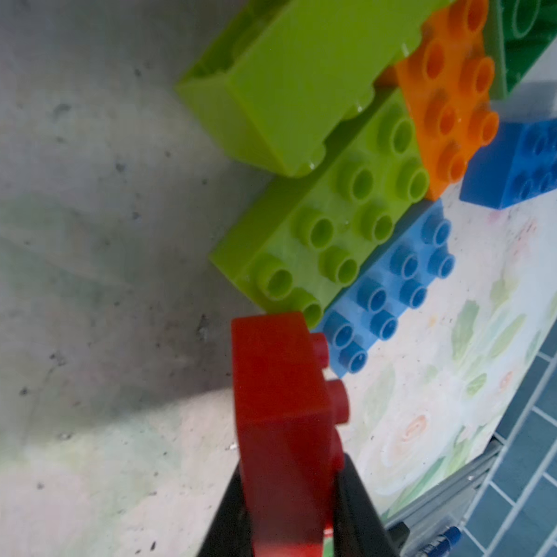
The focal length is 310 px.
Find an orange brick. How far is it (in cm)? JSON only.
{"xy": [445, 76], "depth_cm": 8.7}
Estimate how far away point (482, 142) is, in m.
0.10
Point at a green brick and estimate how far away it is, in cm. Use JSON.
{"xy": [294, 252], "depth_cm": 8.3}
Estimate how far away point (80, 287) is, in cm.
7.7
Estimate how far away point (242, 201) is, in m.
0.09
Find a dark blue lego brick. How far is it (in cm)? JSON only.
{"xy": [529, 163], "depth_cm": 13.6}
